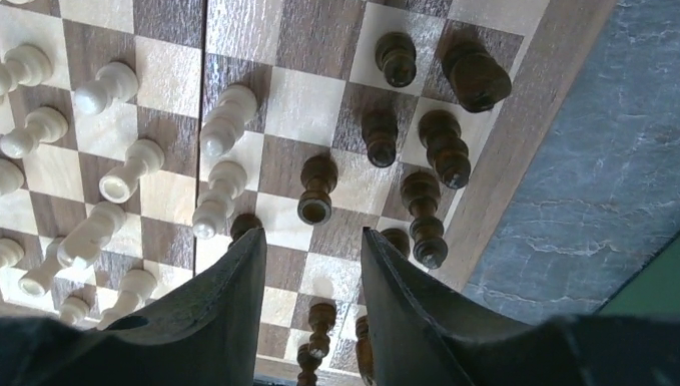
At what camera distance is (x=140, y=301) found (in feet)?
0.758

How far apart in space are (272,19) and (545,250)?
0.190 metres

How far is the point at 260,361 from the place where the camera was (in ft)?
0.902

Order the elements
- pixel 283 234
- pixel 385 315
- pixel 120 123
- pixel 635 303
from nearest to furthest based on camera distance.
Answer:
1. pixel 385 315
2. pixel 120 123
3. pixel 283 234
4. pixel 635 303

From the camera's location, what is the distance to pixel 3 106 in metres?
0.187

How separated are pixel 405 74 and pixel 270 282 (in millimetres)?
141

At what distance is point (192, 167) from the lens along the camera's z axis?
0.650 ft

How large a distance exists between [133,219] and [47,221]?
0.050m

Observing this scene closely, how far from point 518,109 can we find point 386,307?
11.7cm

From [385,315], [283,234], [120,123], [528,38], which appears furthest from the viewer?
[283,234]

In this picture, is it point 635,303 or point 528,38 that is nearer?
point 528,38

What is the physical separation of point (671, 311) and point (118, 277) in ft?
0.962

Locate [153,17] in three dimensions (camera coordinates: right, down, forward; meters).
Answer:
(-0.072, -0.068, 0.162)

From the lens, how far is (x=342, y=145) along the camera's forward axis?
7.42 inches

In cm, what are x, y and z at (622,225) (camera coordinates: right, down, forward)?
(14.9, 1.7, 23.4)

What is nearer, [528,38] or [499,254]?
[528,38]

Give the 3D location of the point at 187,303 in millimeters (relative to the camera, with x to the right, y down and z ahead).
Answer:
(-30, 22, 84)

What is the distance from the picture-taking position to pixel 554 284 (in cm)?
25.9

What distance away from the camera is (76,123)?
0.621 feet

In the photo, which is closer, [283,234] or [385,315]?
[385,315]

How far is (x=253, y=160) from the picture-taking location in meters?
0.195

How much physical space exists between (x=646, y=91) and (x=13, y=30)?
0.270m

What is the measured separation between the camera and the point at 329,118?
0.182 m
